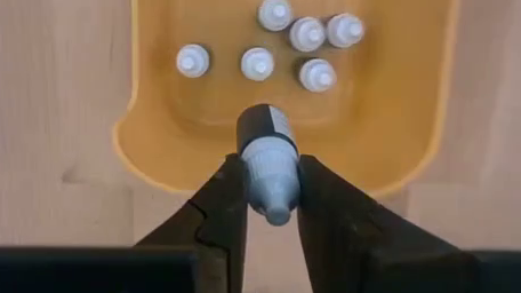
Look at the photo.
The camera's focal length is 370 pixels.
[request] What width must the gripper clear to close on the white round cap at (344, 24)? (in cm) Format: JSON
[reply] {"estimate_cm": 1.8}
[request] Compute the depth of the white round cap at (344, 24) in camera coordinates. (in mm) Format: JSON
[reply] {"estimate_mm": 188}
